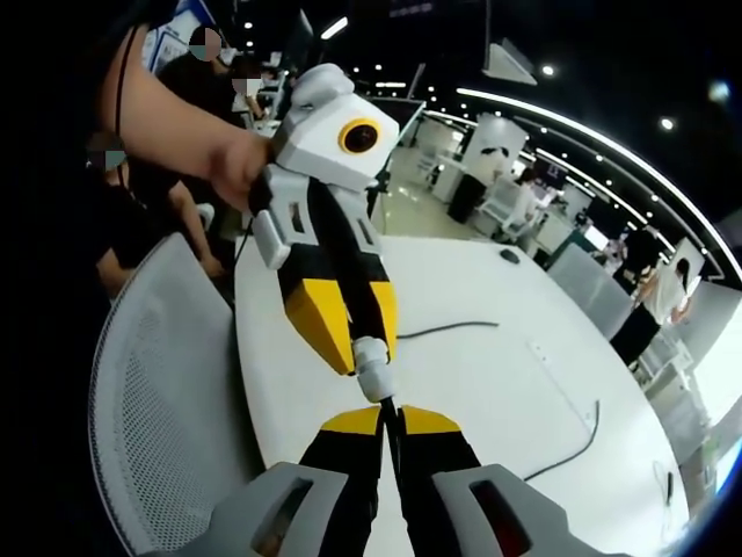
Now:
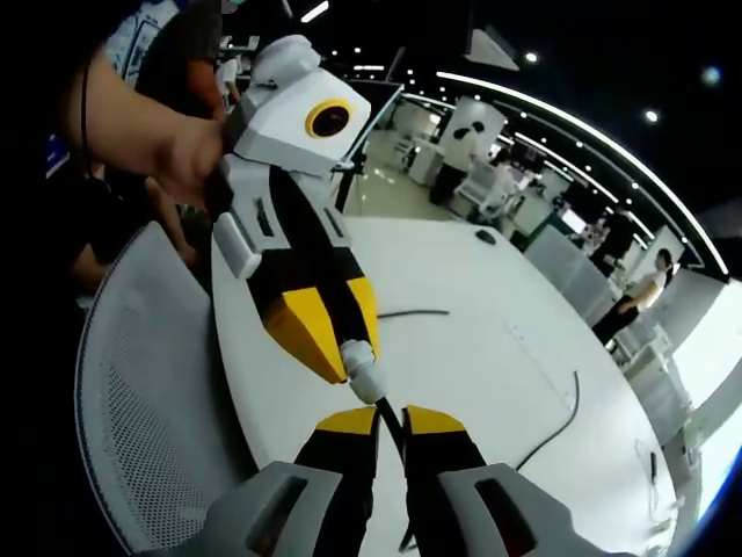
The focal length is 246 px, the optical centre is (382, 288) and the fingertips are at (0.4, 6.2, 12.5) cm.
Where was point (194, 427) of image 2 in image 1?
[207, 430]
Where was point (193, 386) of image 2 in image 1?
[209, 391]
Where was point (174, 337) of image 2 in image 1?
[193, 343]
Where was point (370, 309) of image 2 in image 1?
[391, 312]
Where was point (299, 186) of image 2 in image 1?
[336, 197]
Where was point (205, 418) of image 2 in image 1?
[219, 421]
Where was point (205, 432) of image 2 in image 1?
[218, 435]
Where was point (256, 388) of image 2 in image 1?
[274, 396]
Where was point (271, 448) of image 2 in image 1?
[284, 455]
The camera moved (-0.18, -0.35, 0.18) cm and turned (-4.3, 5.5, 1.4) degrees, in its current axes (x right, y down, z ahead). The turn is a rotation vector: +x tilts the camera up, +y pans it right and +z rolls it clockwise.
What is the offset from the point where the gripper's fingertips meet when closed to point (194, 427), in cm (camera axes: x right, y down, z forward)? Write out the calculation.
Match in image 1: (207, 430)
Lens distortion: too large to triangulate
Estimated depth ≈ 17.2 cm
Right of the camera ≈ -20.1 cm
Down from the camera ≈ 14.8 cm
From the fingertips = (right, down, depth) - fingertips = (-20.1, 14.8, 17.2) - (0.4, 6.2, 12.5) = (-20.5, 8.6, 4.7) cm
Between the fingers? no
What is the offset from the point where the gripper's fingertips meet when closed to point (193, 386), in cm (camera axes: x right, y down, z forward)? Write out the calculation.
Match in image 1: (209, 391)
Lens distortion: too large to triangulate
Estimated depth ≈ 20.6 cm
Right of the camera ≈ -22.1 cm
Down from the camera ≈ 11.5 cm
From the fingertips = (right, down, depth) - fingertips = (-22.1, 11.5, 20.6) - (0.4, 6.2, 12.5) = (-22.5, 5.3, 8.1) cm
Between the fingers? no
